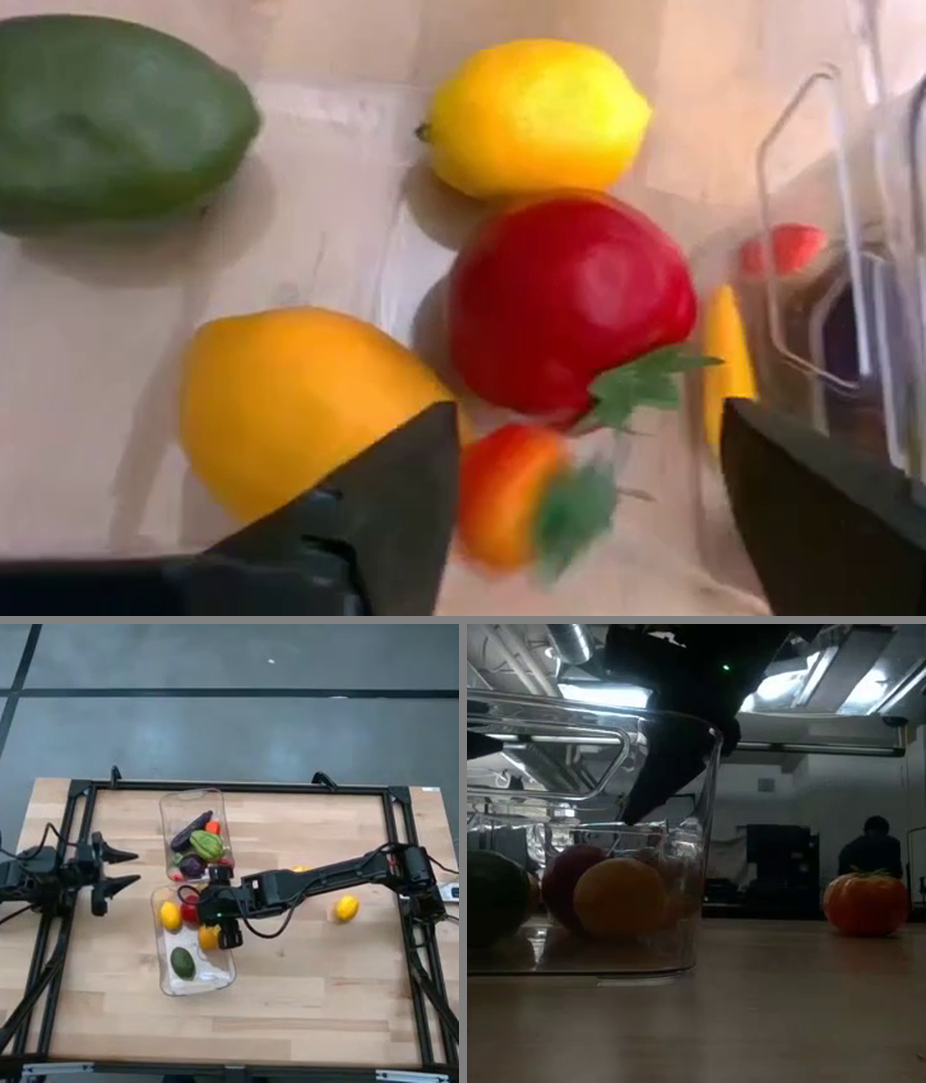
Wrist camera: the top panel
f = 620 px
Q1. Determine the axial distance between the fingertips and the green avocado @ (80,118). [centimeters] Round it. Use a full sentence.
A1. Along where the gripper points, the separation between its tips and the green avocado @ (80,118) is 5 centimeters.

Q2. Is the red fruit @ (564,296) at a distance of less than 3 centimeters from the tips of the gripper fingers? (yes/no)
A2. No

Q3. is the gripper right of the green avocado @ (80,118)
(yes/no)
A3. Yes

